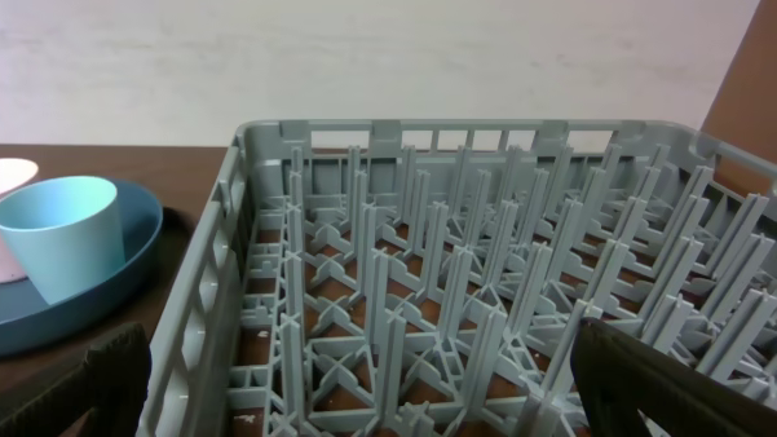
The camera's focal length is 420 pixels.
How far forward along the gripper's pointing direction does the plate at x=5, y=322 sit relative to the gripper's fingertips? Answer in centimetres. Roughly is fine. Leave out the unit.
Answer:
12
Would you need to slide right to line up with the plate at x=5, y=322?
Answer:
No.
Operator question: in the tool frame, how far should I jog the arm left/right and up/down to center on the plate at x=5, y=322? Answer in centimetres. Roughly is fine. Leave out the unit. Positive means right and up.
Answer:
(-21, -10)
